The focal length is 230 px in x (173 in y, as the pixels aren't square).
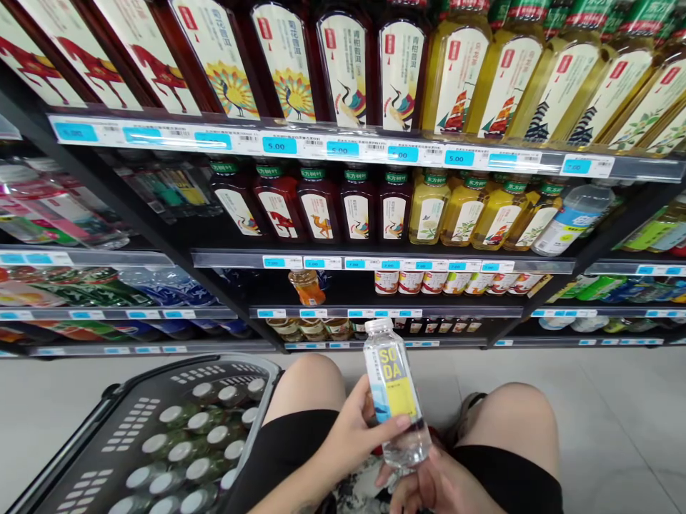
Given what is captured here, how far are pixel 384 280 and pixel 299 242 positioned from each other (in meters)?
0.268

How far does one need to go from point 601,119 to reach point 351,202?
403 mm

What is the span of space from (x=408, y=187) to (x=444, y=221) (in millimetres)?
127

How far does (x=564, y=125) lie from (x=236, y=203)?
55.8 cm

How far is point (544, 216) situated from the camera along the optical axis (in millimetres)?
374

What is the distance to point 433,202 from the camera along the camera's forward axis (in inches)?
16.45

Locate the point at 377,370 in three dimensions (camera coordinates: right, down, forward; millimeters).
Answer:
(44, 189, 288)

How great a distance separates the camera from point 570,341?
31.76 inches

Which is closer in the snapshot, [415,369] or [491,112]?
[491,112]

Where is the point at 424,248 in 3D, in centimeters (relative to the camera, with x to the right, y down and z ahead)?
(20.2, -3.0, 54.5)

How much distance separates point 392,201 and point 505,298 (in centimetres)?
58.2

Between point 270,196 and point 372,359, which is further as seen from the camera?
point 270,196

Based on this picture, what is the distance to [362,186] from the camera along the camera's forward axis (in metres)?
0.439

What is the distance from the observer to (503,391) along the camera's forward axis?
44.7cm

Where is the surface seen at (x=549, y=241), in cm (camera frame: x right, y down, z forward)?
(45.9, -4.8, 40.7)

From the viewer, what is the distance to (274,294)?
4.547 feet

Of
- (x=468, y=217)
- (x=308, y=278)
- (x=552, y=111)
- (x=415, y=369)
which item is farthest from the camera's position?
(x=415, y=369)

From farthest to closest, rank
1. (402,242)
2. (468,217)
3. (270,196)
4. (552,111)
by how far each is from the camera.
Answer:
1. (402,242)
2. (270,196)
3. (468,217)
4. (552,111)

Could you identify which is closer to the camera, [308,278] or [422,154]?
[422,154]

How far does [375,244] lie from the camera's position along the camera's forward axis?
0.545 meters

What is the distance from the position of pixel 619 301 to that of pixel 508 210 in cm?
74.4

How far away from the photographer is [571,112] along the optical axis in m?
0.213

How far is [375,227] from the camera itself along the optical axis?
1.633ft
